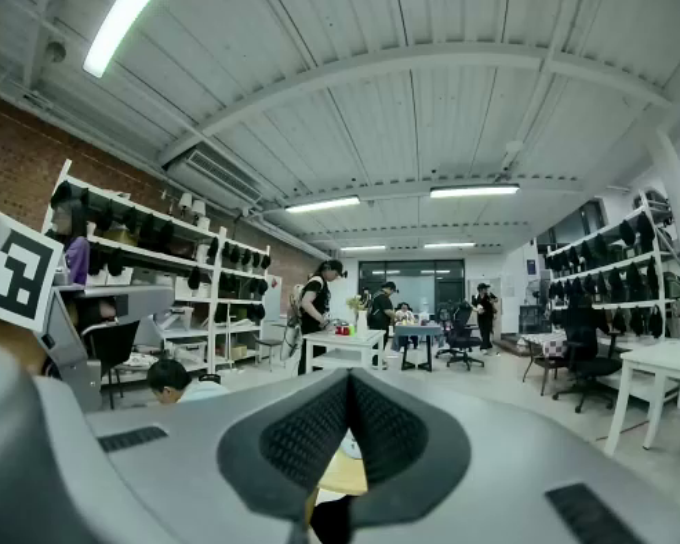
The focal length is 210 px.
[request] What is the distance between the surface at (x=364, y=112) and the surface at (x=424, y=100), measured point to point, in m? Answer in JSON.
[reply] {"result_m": 0.61}
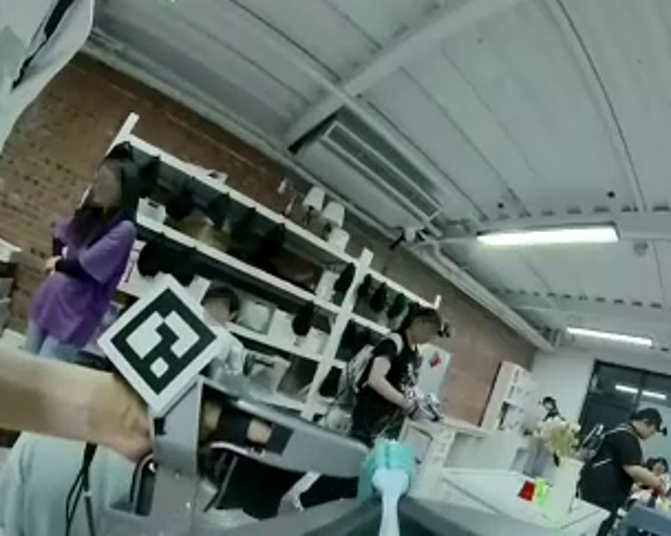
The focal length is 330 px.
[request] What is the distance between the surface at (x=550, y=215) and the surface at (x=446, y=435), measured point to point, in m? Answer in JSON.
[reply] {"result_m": 2.81}
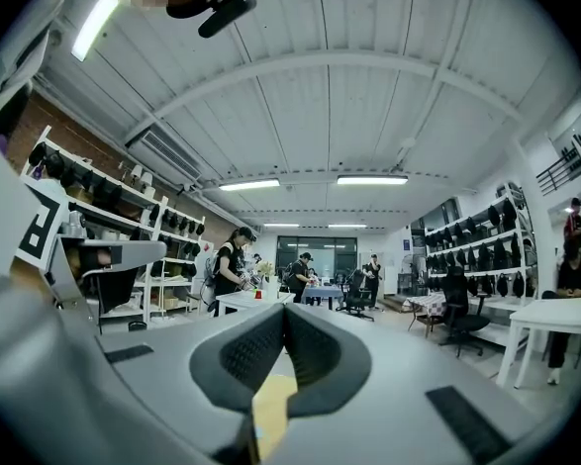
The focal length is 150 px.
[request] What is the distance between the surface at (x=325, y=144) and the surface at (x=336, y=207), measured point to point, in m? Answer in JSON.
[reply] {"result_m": 2.48}
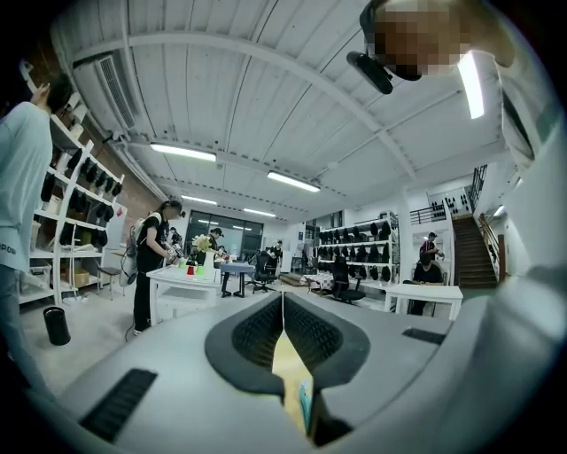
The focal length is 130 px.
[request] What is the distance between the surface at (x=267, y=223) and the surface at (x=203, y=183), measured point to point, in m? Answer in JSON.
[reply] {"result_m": 2.82}
